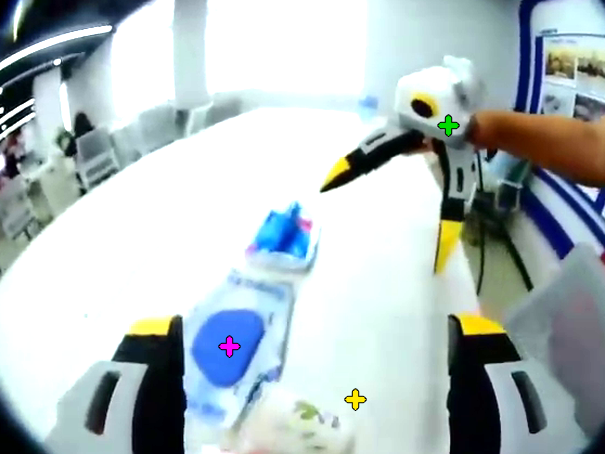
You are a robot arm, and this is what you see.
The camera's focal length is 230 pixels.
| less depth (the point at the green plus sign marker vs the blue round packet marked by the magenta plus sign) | point at the green plus sign marker |
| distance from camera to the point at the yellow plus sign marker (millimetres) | 190 |
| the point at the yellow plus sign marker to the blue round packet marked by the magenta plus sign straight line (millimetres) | 153 |
